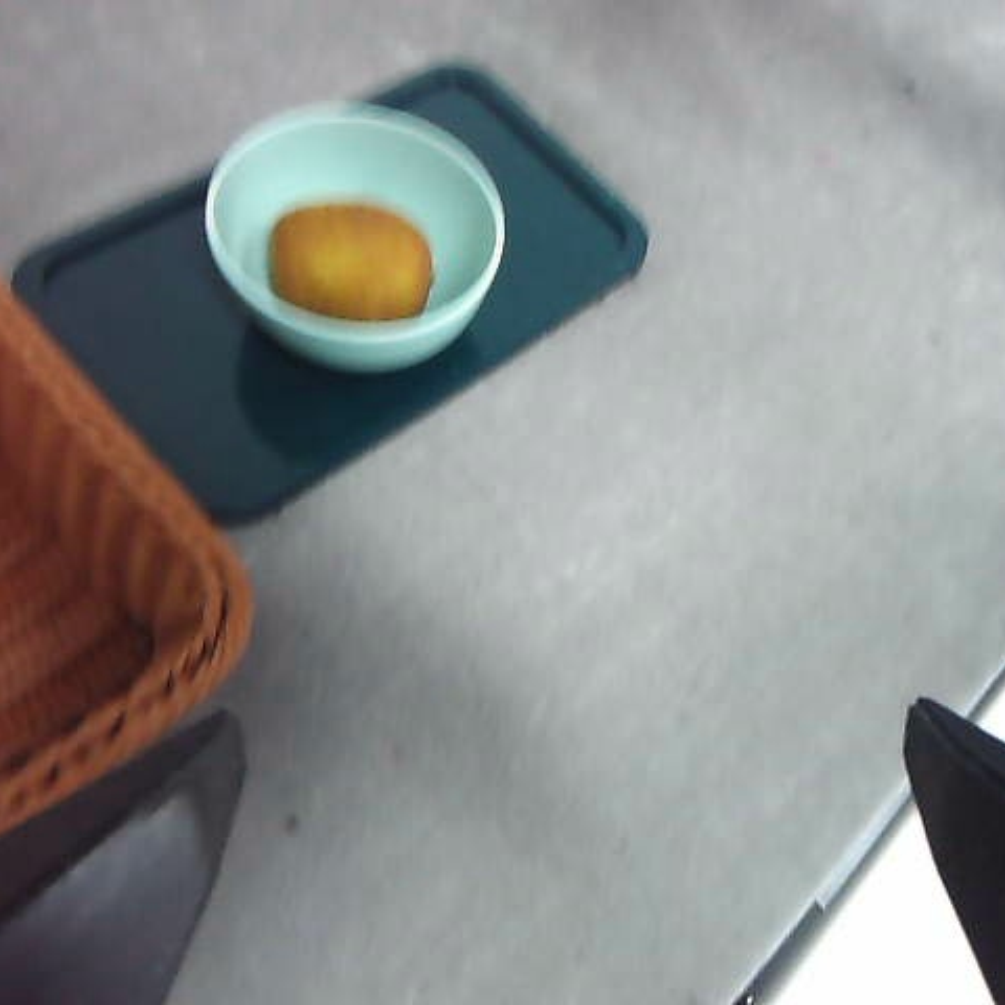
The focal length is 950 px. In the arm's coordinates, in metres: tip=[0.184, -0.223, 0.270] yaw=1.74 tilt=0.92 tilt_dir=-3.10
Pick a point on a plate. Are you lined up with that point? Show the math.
Plate: at (124, 317)
Spot straight below the gripper: (471, 958)
Offset right in the image ≈ -0.165 m
Offset up in the image ≈ 0.252 m
Image right, in the arm's axes = (cos(yaw), sin(yaw)) = (cos(1.74), sin(1.74)) = (-0.168, 0.986)
Image up, in the arm's axes = (-sin(yaw), cos(yaw)) = (-0.986, -0.168)
Move = offset right × image right + offset up × image up = -0.165 × (-0.168, 0.986) + 0.252 × (-0.986, -0.168) = (-0.221, -0.205) m
New position = tip + move = (0.184, -0.223) + (-0.221, -0.205) = (-0.037, -0.428) m
Length of the move = √((-0.221)² + (-0.205)²) = 0.301 m
Lined up (within 0.02 m)? 0.301 ≥ 0.02, so no
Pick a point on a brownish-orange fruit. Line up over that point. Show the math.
Brownish-orange fruit: at (350, 258)
Spot straight below the gripper: (471, 958)
Offset right in the image ≈ -0.067 m
Offset up in the image ≈ 0.259 m
Image right, in the arm's axes = (cos(yaw), sin(yaw)) = (cos(1.74), sin(1.74)) = (-0.168, 0.986)
Image up, in the arm's axes = (-sin(yaw), cos(yaw)) = (-0.986, -0.168)
Move = offset right × image right + offset up × image up = -0.067 × (-0.168, 0.986) + 0.259 × (-0.986, -0.168) = (-0.244, -0.110) m
New position = tip + move = (0.184, -0.223) + (-0.244, -0.110) = (-0.060, -0.333) m
Length of the move = √((-0.244)² + (-0.110)²) = 0.268 m
Lined up already (within 0.02 m)? 0.268 ≥ 0.02, so no
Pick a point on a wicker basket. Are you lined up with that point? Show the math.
Wicker basket: at (19, 608)
Spot straight below the gripper: (471, 958)
Offset right in the image ≈ -0.171 m
Offset up in the image ≈ 0.113 m
Image right, in the arm's axes = (cos(yaw), sin(yaw)) = (cos(1.74), sin(1.74)) = (-0.168, 0.986)
Image up, in the arm's axes = (-sin(yaw), cos(yaw)) = (-0.986, -0.168)
Move = offset right × image right + offset up × image up = -0.171 × (-0.168, 0.986) + 0.113 × (-0.986, -0.168) = (-0.083, -0.188) m
New position = tip + move = (0.184, -0.223) + (-0.083, -0.188) = (0.101, -0.411) m
Length of the move = √((-0.083)² + (-0.188)²) = 0.206 m
Lined up (within 0.02 m)? 0.206 ≥ 0.02, so no
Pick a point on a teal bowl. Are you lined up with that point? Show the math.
Teal bowl: at (243, 210)
Spot straight below the gripper: (471, 958)
Offset right in the image ≈ -0.115 m
Offset up in the image ≈ 0.287 m
Image right, in the arm's axes = (cos(yaw), sin(yaw)) = (cos(1.74), sin(1.74)) = (-0.168, 0.986)
Image up, in the arm's axes = (-sin(yaw), cos(yaw)) = (-0.986, -0.168)
Move = offset right × image right + offset up × image up = -0.115 × (-0.168, 0.986) + 0.287 × (-0.986, -0.168) = (-0.264, -0.162) m
New position = tip + move = (0.184, -0.223) + (-0.264, -0.162) = (-0.080, -0.385) m
Length of the move = √((-0.264)² + (-0.162)²) = 0.310 m
Lined up (within 0.02 m)? 0.310 ≥ 0.02, so no
